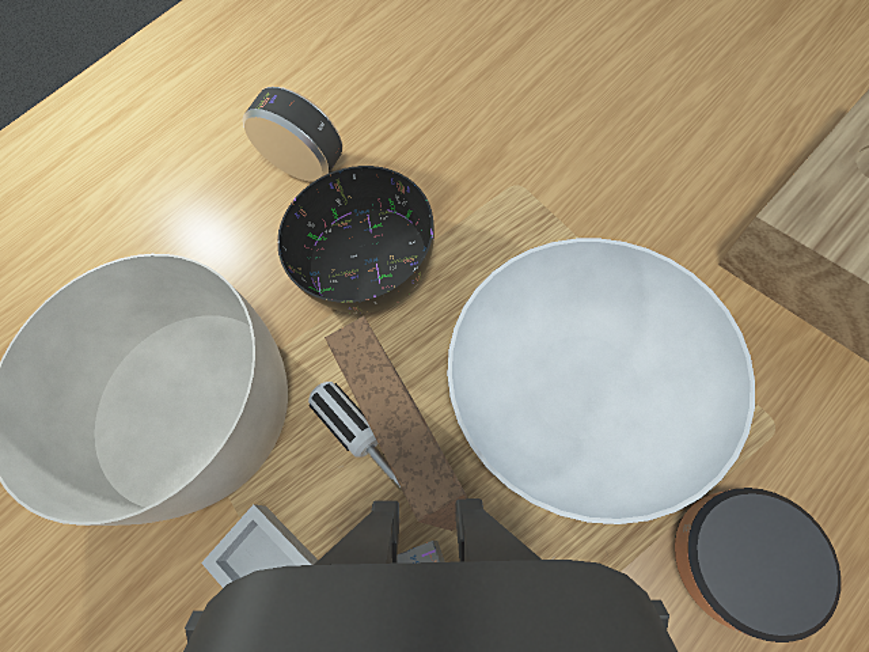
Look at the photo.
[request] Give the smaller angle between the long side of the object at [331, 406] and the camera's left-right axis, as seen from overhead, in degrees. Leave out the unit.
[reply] 47
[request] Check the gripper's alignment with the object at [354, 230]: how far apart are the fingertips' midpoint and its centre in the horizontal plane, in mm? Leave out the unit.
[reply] 233
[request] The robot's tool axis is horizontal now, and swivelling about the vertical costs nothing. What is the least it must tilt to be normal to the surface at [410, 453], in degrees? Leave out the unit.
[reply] 90
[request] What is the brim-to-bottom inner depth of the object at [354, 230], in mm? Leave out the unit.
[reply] 45
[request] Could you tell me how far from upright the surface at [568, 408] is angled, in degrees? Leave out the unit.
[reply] 90
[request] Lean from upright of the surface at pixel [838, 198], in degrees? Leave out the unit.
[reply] 90
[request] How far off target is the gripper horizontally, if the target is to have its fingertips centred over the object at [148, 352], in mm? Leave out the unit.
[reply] 238
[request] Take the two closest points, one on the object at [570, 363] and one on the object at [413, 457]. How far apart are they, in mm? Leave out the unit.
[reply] 18
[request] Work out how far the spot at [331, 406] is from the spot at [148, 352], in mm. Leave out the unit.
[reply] 182
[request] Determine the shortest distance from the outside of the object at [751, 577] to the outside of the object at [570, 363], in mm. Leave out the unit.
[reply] 13
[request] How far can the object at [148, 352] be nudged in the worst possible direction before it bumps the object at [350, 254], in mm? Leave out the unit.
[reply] 35
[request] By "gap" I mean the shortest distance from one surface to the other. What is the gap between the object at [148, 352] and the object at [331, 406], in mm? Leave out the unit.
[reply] 18
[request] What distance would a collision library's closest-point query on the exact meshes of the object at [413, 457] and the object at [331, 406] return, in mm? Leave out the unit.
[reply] 11
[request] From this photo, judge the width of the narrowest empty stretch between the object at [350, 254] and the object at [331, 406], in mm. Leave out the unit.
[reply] 57
